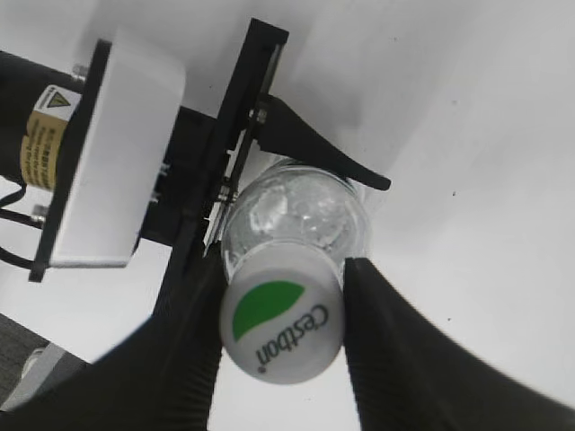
Measured from the fingertips, the white cap at pixel (279, 323) is 18mm away.
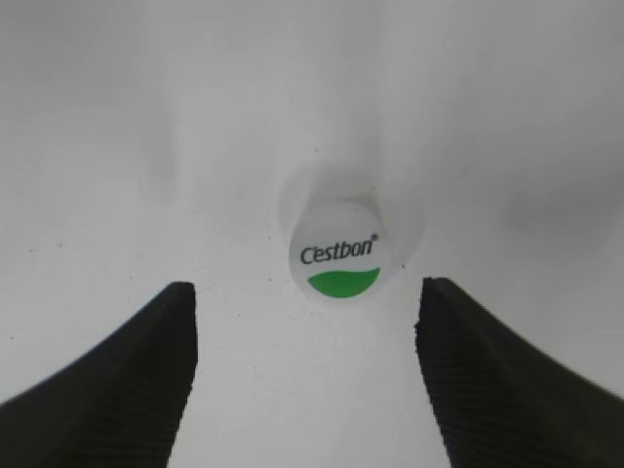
Measured from the fingertips, the cap at pixel (341, 255) is 18mm away.
